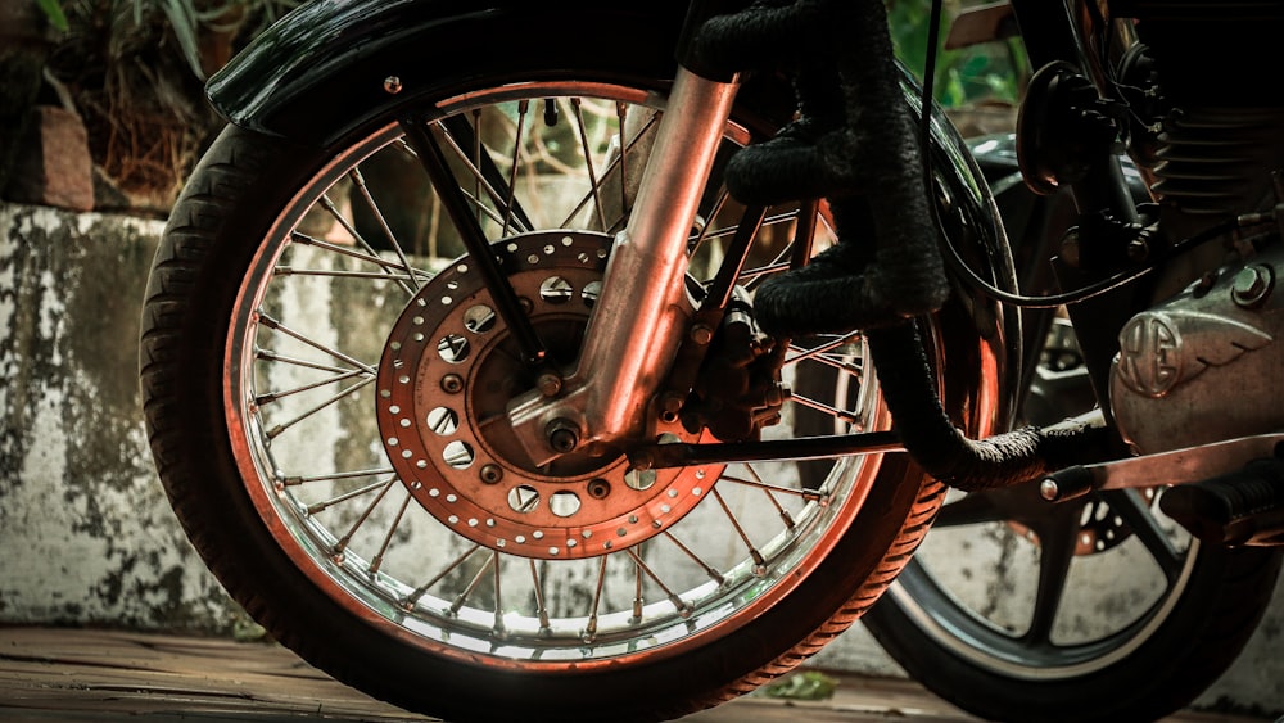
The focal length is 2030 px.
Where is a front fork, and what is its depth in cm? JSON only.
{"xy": [636, 290], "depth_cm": 152.1}
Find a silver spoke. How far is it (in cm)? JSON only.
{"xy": [306, 387], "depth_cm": 168.7}
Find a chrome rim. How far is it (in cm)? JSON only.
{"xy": [441, 371], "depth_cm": 159.1}
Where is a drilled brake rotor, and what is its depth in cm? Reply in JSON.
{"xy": [475, 429], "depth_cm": 159.9}
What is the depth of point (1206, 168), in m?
1.567
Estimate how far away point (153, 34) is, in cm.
251.0
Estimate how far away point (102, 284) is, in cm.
243.9
